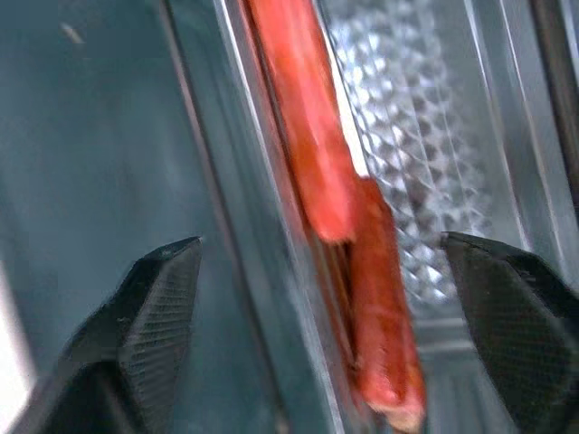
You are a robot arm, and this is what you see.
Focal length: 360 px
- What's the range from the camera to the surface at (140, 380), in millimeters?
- 62 mm.
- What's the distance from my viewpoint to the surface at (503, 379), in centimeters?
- 7 cm.
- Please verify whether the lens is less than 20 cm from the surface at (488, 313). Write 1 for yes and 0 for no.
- 1
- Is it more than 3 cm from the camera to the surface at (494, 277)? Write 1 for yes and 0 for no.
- 1
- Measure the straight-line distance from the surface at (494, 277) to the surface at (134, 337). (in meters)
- 0.07 m.
